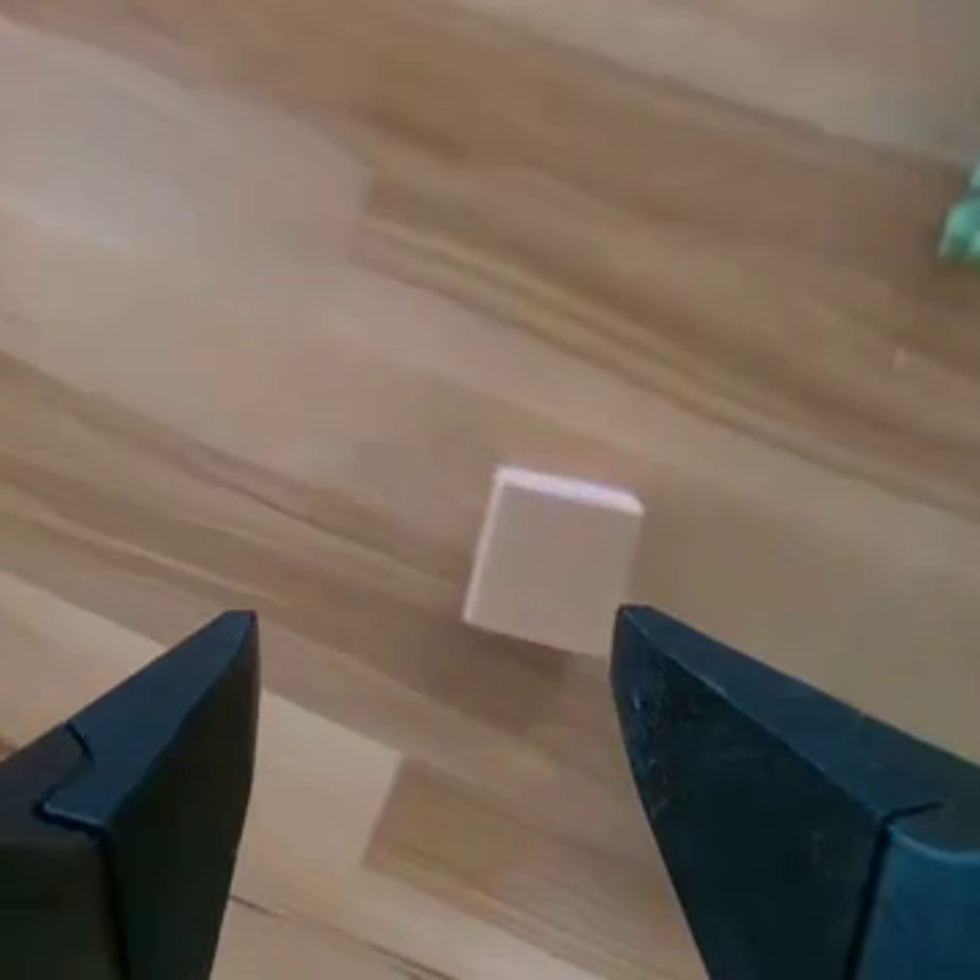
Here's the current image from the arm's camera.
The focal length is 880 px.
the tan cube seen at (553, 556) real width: 0.031 m.
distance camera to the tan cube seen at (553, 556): 0.176 m.
